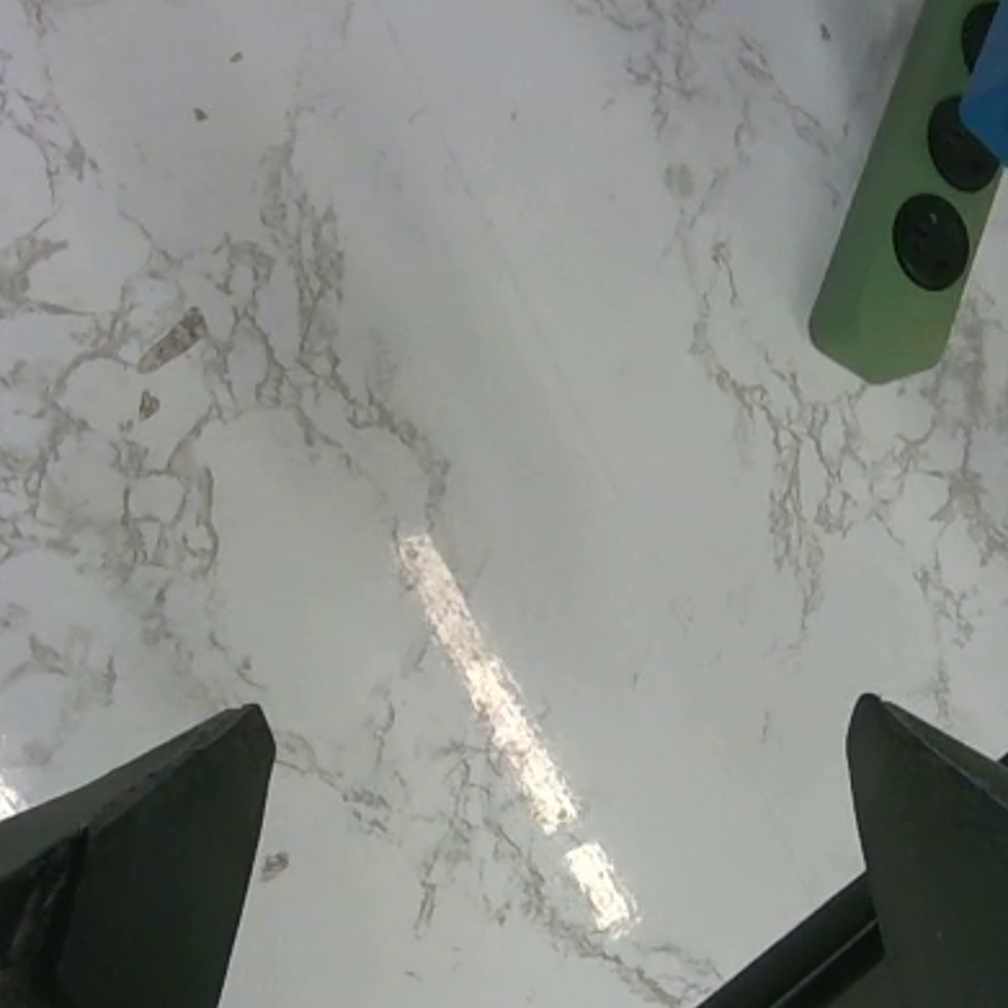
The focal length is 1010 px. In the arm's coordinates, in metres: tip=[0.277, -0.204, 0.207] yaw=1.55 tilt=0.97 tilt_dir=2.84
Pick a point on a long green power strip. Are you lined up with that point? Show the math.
Long green power strip: pixel (880, 323)
Going straight down, the gripper lands at: (337, 681)
Gap right in the image ≈ 0.197 m
Gap up in the image ≈ 0.132 m
Image right, in the arm's axes = (cos(yaw), sin(yaw)) = (cos(1.55), sin(1.55)) = (0.021, 1.000)
Image up, in the arm's axes = (-sin(yaw), cos(yaw)) = (-1.000, 0.021)
Move = gap right × image right + gap up × image up = 0.197 × (0.021, 1.000) + 0.132 × (-1.000, 0.021) = (-0.128, 0.200) m
Target = tip + move = (0.277, -0.204) + (-0.128, 0.200) = (0.149, -0.004) m
Distance to move = √((-0.128)² + 0.200²) = 0.237 m
Lined up (within 0.02 m)? 0.237 ≥ 0.02, so no
